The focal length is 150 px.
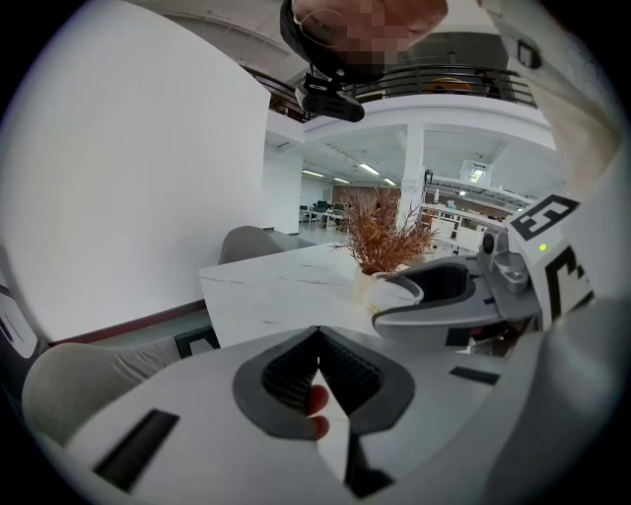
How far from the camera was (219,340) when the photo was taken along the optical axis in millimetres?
202

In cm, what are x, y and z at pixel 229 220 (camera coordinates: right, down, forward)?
(-77.7, -28.3, 119.6)

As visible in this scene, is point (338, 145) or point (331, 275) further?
point (338, 145)

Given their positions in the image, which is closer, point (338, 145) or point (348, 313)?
point (348, 313)

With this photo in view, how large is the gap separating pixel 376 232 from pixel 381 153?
15.678 ft

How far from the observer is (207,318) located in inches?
42.64

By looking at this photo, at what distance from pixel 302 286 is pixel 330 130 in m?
3.605

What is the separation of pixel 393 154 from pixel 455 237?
3.076m

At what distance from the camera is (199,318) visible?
3.476 feet

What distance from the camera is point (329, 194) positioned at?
5.797m

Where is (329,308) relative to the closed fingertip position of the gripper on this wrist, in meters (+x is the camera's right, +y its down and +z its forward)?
(0.021, 0.073, 0.212)

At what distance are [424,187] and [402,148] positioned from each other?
5.631 feet

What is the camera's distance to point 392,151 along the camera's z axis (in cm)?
332.7

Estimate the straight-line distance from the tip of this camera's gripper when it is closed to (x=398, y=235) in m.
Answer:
0.232

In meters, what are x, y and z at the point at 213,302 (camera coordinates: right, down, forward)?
(-0.233, 0.113, 0.287)

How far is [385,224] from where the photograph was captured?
26.1 centimetres

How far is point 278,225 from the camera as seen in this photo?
5.024 meters

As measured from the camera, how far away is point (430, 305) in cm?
8.8

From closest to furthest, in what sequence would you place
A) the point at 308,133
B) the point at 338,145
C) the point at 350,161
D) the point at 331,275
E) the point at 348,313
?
1. the point at 348,313
2. the point at 331,275
3. the point at 308,133
4. the point at 338,145
5. the point at 350,161

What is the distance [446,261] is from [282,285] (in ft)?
1.175

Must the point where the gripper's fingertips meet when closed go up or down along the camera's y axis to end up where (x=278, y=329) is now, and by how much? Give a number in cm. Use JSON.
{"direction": "down", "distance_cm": 8.8}

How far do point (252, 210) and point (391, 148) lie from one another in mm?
3903

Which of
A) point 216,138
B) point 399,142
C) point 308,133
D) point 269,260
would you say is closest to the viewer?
point 269,260

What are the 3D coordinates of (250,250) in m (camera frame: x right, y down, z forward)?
(-0.374, -0.012, 0.805)

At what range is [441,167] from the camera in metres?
3.246

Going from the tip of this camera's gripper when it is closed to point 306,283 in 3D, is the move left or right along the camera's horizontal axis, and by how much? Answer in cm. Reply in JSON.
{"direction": "left", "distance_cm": 3.8}
